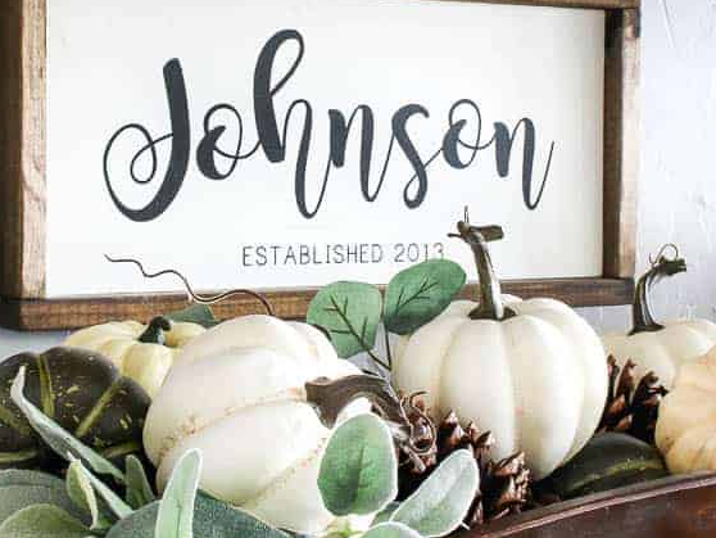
the white pumpkin located at x=510, y=370, width
Report lengths in m. Return JSON.
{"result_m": 0.11}
Find the true width of the pinecone located at x=448, y=441. Report lengths in m. Return JSON.
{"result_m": 0.06}
What is the longest measurement of the pinecone located at x=448, y=441 in m? Return JSON.
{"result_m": 0.08}
